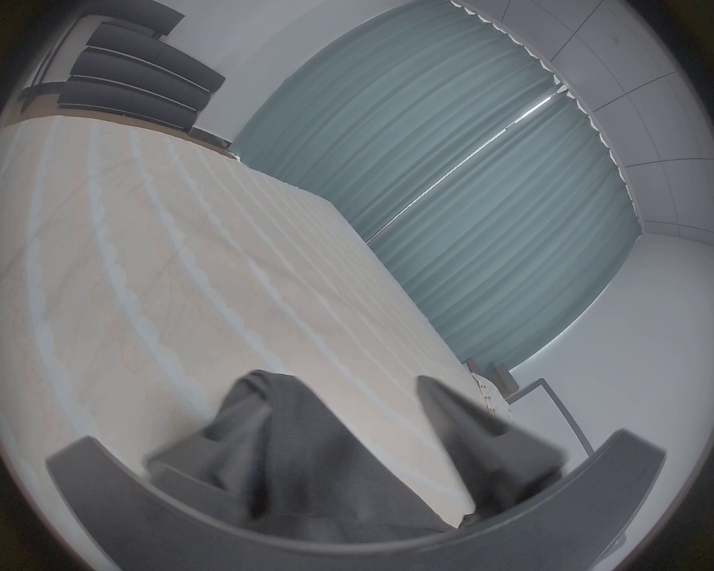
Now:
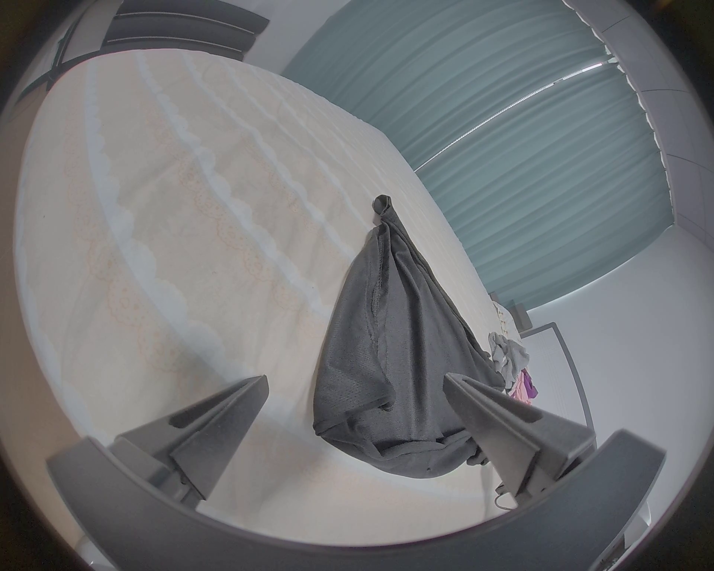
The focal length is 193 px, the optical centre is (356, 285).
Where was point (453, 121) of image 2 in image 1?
[406, 183]
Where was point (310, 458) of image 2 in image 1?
out of view
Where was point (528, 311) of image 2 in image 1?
[510, 371]
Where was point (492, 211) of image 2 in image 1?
[457, 275]
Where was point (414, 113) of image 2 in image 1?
[365, 178]
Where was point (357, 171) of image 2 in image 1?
[181, 308]
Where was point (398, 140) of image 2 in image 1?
[349, 209]
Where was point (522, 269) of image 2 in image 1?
[497, 329]
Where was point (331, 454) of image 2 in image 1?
out of view
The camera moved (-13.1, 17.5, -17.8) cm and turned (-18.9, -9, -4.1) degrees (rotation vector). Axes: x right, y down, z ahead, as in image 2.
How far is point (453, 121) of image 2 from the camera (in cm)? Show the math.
Same point in image 1: (406, 183)
Lens distortion: too large to triangulate
Estimated depth ≈ 105.0 cm
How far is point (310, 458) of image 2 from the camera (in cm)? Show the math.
Same point in image 1: out of view, so can't triangulate
Estimated depth ≈ 8.9 cm
